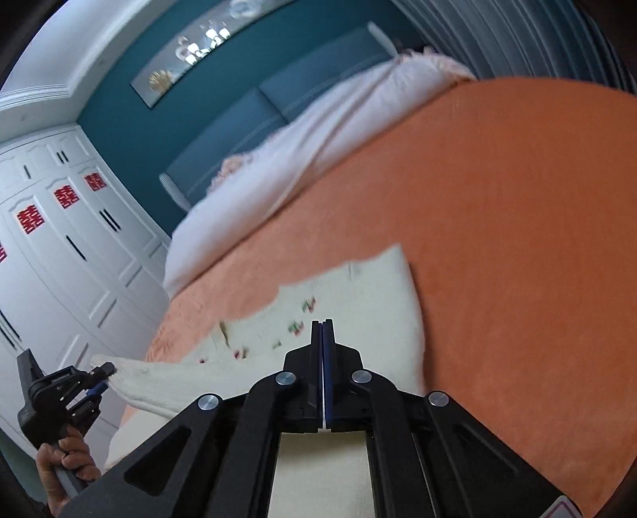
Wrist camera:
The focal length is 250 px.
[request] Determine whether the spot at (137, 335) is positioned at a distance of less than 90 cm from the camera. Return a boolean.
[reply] False
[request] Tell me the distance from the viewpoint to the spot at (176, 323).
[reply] 68.6 cm
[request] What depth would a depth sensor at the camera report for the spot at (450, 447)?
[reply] 4.6 cm
